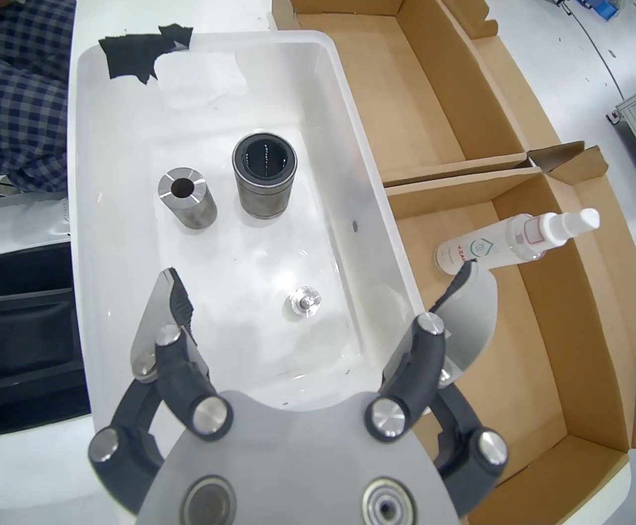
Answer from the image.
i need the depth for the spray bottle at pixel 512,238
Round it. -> 0.18 metres
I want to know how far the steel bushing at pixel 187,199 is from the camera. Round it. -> 0.19 metres
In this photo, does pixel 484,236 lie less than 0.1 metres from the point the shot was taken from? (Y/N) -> N
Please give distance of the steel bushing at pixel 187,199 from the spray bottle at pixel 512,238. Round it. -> 0.26 metres
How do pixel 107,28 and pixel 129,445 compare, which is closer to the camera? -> Pixel 129,445
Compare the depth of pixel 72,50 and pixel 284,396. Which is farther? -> Pixel 72,50
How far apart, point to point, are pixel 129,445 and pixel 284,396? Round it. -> 0.17 metres
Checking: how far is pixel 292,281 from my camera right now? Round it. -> 0.24 metres
